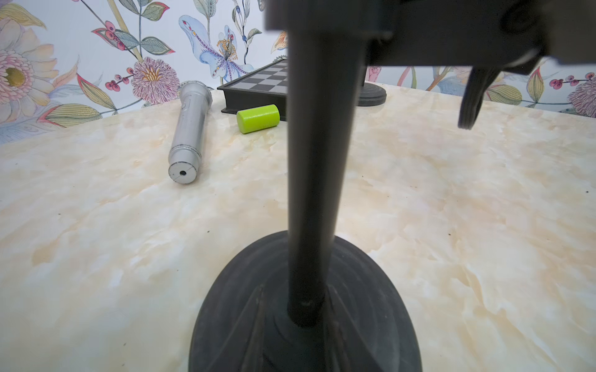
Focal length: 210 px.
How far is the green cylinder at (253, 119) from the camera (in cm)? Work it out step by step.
Actual span ≈ 6.2 cm
Edges: (237, 123), (279, 114)
Apparent span = √((279 − 237)² + (123 − 114)²) = 43 px
Distance = focal length × actual span / apparent span = 210 × 6.2 / 43 = 30.3 cm
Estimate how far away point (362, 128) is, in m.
0.329
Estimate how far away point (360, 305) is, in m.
0.102
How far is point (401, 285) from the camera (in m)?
0.138
